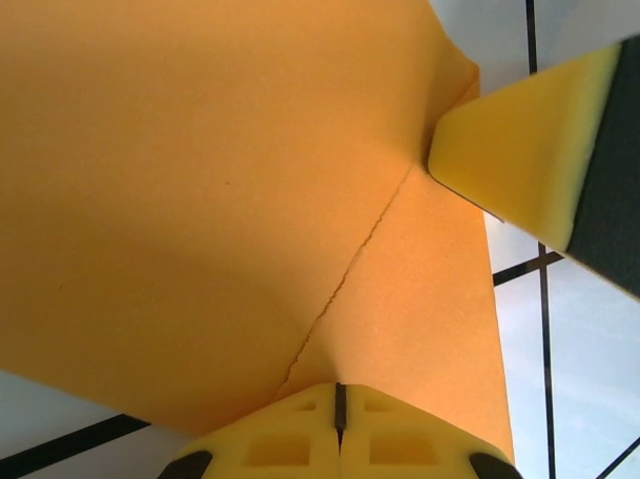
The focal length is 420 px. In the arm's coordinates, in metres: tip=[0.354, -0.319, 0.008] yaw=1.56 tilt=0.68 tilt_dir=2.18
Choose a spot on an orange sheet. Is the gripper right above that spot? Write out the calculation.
Orange sheet: at (221, 204)
Going straight down, the gripper lands at: (335, 402)
Offset right in the picture ~ -0.025 m
Offset up in the picture ~ 0.045 m
Picture right, in the arm's axes = (cos(yaw), sin(yaw)) = (cos(1.56), sin(1.56)) = (0.011, 1.000)
Picture up, in the arm's axes = (-sin(yaw), cos(yaw)) = (-1.000, 0.011)
Move = offset right * picture right + offset up * picture up = -0.025 * (0.011, 1.000) + 0.045 * (-1.000, 0.011) = (-0.045, -0.025) m
Goal = tip + move = (0.354, -0.319) + (-0.045, -0.025) = (0.309, -0.344) m
Distance to move = sqrt((-0.045)**2 + (-0.025)**2) = 0.051 m
Lined up (within 0.02 m)? 0.051 >= 0.02, so no
